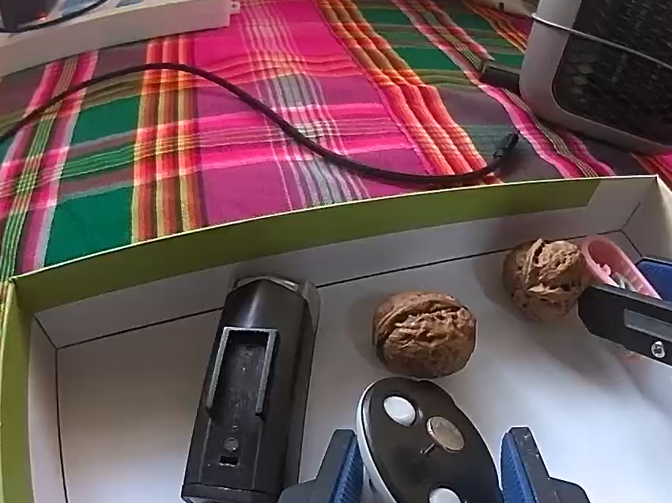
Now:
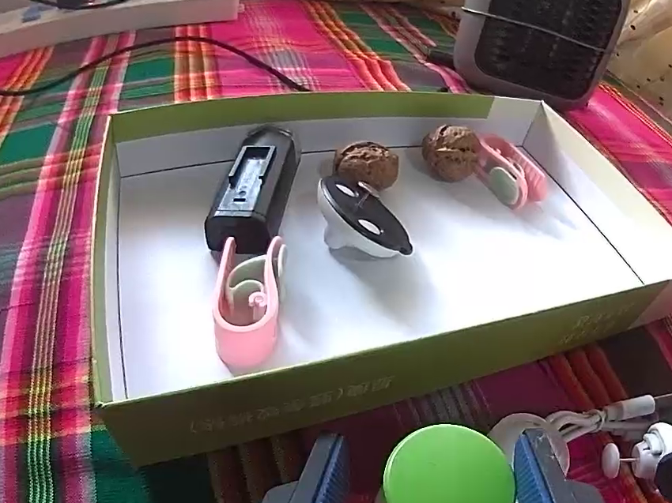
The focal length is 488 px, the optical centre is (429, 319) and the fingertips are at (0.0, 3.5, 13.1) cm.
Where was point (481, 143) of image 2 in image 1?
[587, 263]
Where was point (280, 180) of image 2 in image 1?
[291, 392]
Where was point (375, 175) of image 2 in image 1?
[444, 364]
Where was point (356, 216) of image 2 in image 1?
[419, 487]
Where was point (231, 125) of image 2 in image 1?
[209, 266]
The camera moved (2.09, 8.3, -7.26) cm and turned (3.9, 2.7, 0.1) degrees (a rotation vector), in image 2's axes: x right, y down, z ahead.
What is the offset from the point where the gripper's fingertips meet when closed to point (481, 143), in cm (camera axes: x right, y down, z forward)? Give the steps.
Match in image 1: (587, 263)
Lens distortion: small
Corrected for the turn = (587, 263) rotated by (-3.9, -2.7, -0.1) degrees = (561, 297)
Shift in y = 297 - 143 = 154 px
Pixels from centre = 297 - 319 = -22 px
Depth = (focal length * move down - pixels from centre * move ahead) / shift = (488 * 8.3 - (-22) * (-7.26)) / 154 = (4050.4 - 159.72) / 154 = 3890.68 / 154 = 25.3 cm
Right of the camera ~ 2.8 cm
Down from the camera ~ -9.6 cm
From the fingertips = (right, down, depth) - fingertips = (2.8, -9.6, 25.3) - (0.0, 3.5, 13.1) = (2.8, -13.1, 12.2) cm
If I closed now, would that point be between the fingertips? no
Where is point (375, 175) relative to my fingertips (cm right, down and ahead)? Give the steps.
Match in image 1: (444, 364)
Lens distortion: small
Corrected for the turn = (444, 364) rotated by (-3.9, -2.7, -0.1) degrees = (421, 398)
Shift in y = 398 - 175 = 223 px
Pixels from centre = 398 - 319 = 79 px
Depth = (focal length * move down - pixels from centre * move ahead) / shift = (488 * 8.3 - 79 * (-7.26)) / 223 = (4050.4 - (-573.54)) / 223 = 4623.94 / 223 = 20.7 cm
Right of the camera ~ -2.3 cm
Down from the camera ~ -6.3 cm
From the fingertips = (right, down, depth) - fingertips = (-2.3, -6.3, 20.7) - (0.0, 3.5, 13.1) = (-2.3, -9.8, 7.6) cm
If I closed now, would that point be between the fingertips? no
